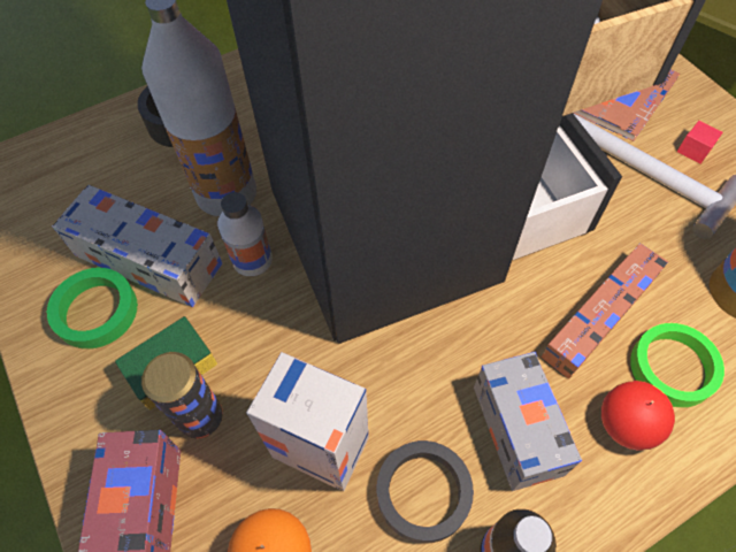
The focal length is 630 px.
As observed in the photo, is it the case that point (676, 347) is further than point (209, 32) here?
No

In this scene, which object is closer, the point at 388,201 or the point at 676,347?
the point at 388,201

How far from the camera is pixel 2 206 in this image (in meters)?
0.896

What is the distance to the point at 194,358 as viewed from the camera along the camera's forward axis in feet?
2.391

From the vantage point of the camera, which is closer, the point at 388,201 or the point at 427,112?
the point at 427,112

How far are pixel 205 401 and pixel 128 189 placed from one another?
39.7cm

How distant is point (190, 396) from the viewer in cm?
62.4

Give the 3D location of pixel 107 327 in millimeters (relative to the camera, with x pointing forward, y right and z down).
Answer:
(769, -319, 63)

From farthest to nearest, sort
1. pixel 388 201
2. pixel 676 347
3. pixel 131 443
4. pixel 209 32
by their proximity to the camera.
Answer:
pixel 209 32
pixel 676 347
pixel 131 443
pixel 388 201

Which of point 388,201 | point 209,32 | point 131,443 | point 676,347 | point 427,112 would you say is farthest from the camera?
point 209,32

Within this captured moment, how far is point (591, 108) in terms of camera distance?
0.954 m

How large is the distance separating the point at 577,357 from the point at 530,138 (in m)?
0.281

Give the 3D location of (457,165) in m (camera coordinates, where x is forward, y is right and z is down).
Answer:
(0.560, 0.080, -0.099)

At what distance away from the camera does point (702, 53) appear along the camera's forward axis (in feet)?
7.102

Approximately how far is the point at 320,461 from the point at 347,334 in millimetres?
192

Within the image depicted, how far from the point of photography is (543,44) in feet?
1.555

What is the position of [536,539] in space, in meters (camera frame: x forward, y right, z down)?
(0.540, 0.145, 0.227)

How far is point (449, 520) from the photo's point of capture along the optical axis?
2.133 ft

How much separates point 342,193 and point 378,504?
34.1 cm

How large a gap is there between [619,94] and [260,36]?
0.345 metres

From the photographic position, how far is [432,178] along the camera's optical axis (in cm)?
56.3

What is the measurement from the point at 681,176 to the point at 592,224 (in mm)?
163

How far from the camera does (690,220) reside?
0.864 metres
